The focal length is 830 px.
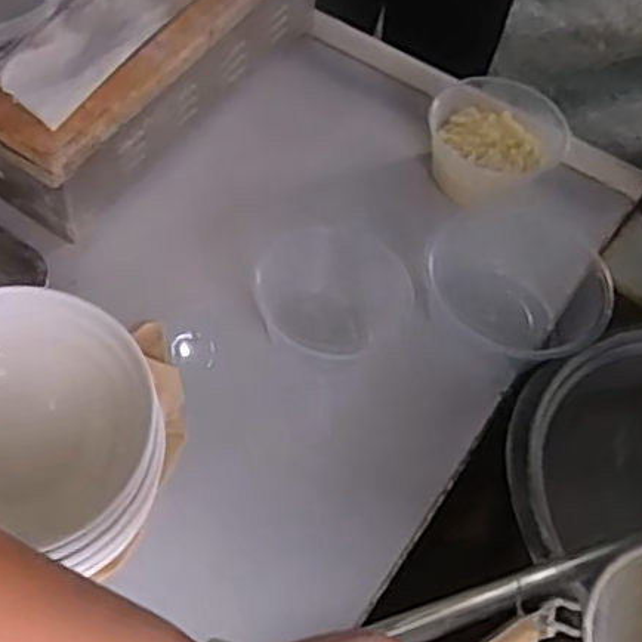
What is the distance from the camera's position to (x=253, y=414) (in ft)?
2.572

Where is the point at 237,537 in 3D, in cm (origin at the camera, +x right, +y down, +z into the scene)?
(-7.9, 19.4, 75.6)

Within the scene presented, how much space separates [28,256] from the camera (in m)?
0.816

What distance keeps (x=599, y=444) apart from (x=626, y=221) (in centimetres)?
25.6

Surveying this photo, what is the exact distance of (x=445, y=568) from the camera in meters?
0.845

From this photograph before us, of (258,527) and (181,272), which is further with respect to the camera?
(181,272)

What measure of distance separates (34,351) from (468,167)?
0.540 meters

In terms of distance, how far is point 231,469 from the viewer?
2.543 ft

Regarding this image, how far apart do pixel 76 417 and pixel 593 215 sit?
61.7 centimetres

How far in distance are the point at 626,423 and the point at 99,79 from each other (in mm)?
640

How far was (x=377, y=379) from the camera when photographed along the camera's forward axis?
0.774 m

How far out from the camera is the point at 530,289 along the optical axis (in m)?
0.930

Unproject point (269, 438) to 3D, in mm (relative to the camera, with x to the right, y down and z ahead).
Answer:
(-50, 107, 773)

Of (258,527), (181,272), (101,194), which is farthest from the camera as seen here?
(181,272)

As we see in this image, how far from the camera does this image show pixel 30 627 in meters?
0.366

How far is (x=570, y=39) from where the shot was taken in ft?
8.269

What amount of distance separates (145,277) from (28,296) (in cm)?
32.8

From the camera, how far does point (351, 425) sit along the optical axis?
0.755 m

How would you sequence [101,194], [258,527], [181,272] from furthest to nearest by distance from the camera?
[181,272] → [101,194] → [258,527]

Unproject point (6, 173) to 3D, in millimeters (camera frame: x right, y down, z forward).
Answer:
(-320, -150, 798)

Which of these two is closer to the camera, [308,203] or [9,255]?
[9,255]

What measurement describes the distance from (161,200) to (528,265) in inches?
16.26
